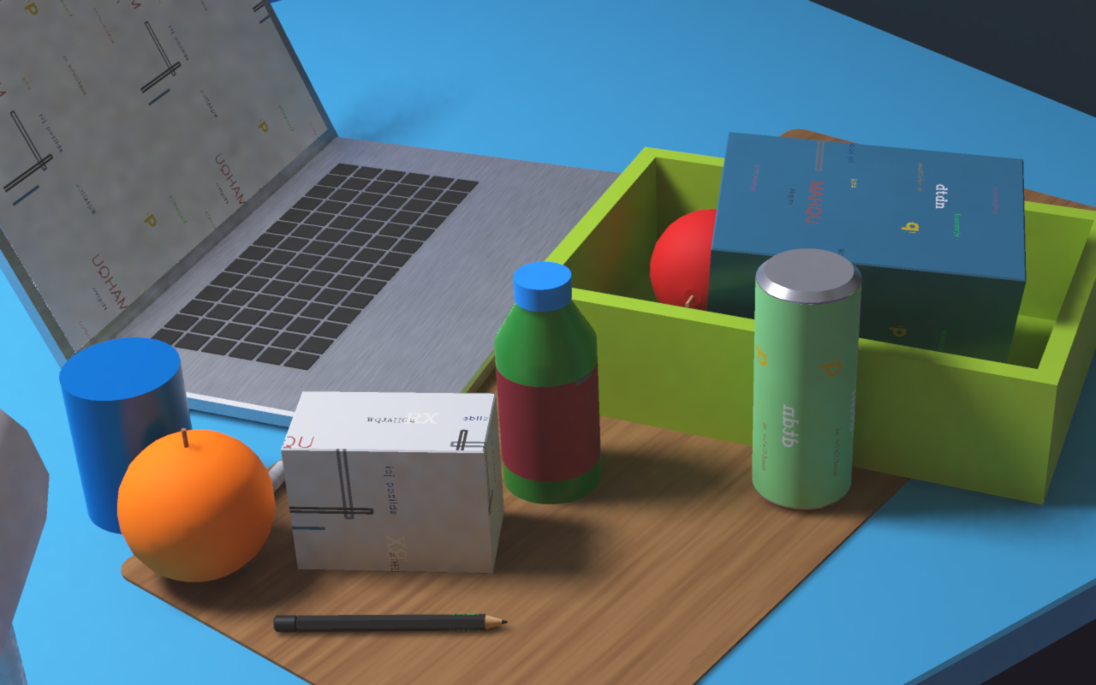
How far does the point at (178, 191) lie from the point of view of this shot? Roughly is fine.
121 centimetres.
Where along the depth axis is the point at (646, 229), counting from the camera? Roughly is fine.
118 centimetres.
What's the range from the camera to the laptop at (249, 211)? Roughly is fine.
127 centimetres.
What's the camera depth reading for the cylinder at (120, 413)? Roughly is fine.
94 centimetres.
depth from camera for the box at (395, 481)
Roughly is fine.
91 centimetres.
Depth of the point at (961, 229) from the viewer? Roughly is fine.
99 centimetres.
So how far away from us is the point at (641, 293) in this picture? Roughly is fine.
117 centimetres.
